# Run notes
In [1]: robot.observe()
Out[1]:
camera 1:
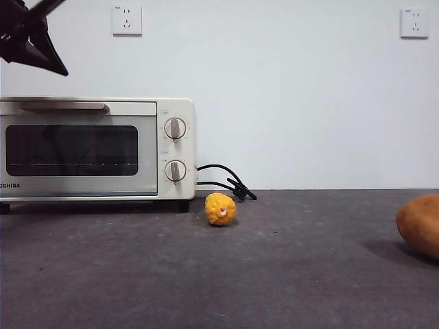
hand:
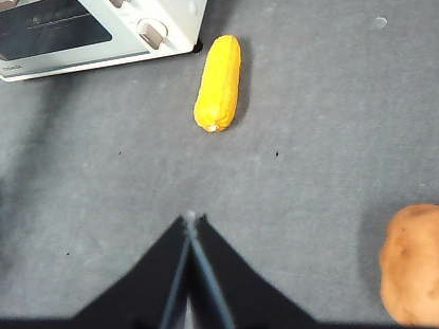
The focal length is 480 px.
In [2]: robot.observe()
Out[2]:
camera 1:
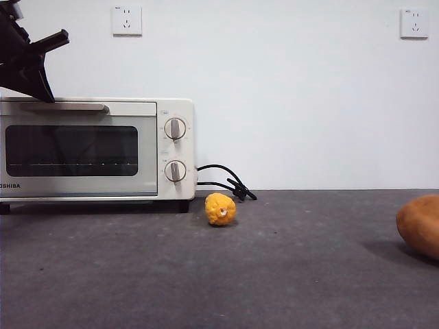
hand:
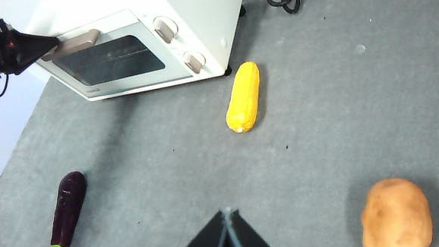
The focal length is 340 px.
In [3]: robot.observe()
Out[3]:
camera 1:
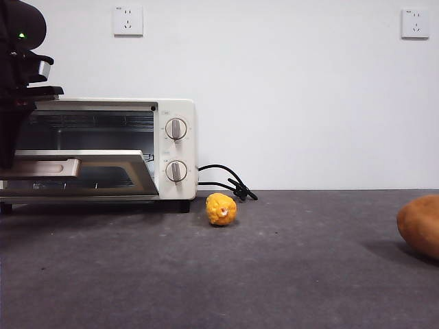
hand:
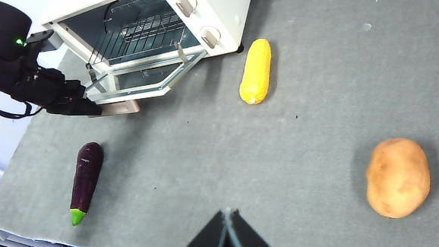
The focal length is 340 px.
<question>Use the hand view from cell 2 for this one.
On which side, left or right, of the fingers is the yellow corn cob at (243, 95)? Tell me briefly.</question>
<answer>Right, I think.</answer>
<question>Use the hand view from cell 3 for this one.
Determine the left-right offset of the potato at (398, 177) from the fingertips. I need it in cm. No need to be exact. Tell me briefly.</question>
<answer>18 cm to the right, roughly.</answer>
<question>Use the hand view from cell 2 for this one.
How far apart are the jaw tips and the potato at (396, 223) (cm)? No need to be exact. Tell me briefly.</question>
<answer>25 cm in a straight line.</answer>
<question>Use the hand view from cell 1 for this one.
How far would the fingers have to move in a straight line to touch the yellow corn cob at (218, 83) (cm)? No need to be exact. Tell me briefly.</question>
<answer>41 cm from the fingertips.</answer>
